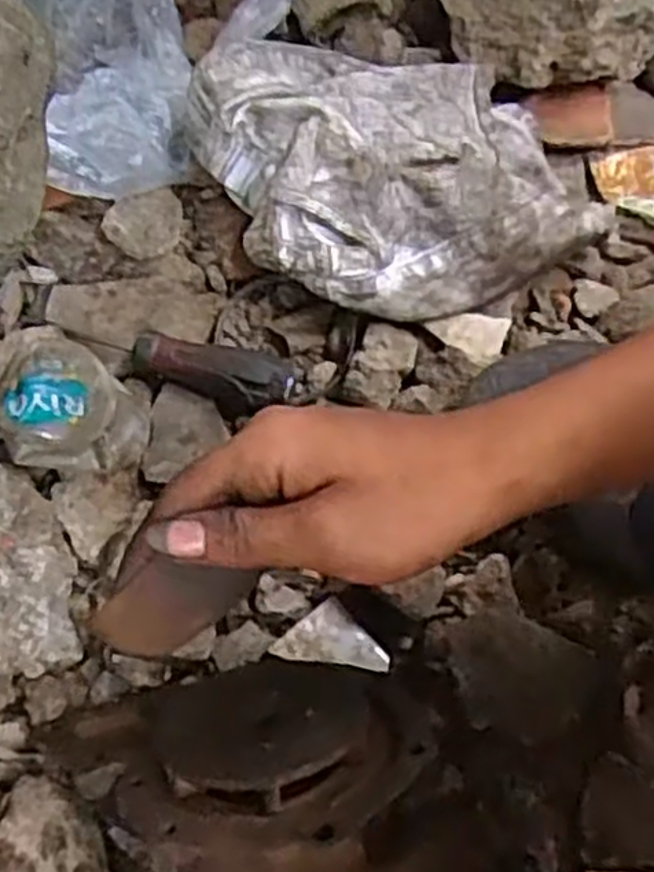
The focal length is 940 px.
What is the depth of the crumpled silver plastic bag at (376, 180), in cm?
58.0
